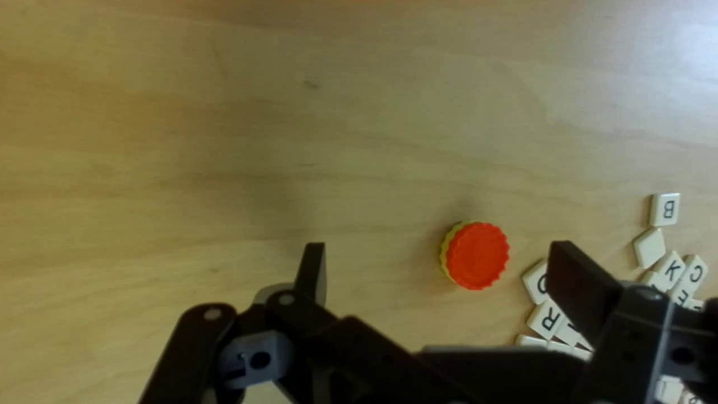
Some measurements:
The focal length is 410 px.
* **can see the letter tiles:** yep
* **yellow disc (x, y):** (443, 256)
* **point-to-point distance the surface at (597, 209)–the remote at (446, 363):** not in the image
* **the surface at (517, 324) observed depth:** 8.6 in
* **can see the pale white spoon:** nope
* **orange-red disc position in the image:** (480, 256)
